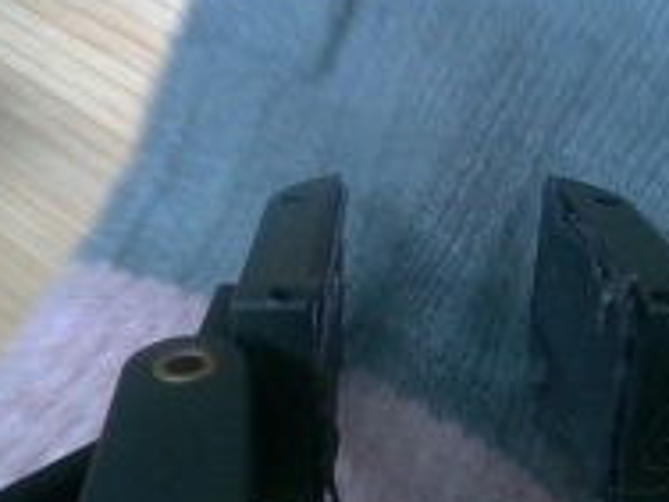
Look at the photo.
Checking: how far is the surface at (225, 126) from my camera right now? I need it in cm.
12.7
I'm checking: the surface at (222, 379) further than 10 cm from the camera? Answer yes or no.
No.
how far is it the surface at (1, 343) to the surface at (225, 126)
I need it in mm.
66
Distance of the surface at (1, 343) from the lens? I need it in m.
0.153
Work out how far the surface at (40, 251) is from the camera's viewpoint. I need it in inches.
6.2
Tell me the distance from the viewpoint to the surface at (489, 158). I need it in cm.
11.1
